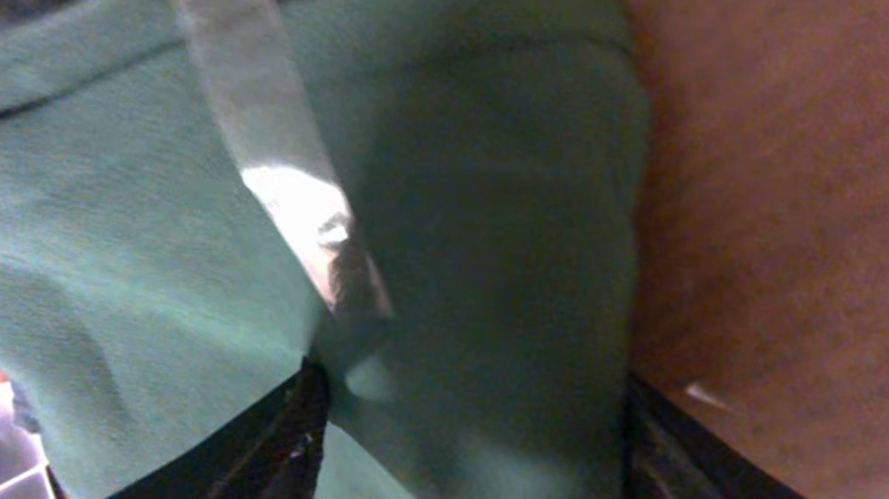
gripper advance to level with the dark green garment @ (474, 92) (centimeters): 1.7
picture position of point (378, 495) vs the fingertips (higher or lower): lower
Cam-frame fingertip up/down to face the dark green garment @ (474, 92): up
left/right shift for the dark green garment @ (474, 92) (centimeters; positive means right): 0.2
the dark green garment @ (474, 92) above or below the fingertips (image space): above
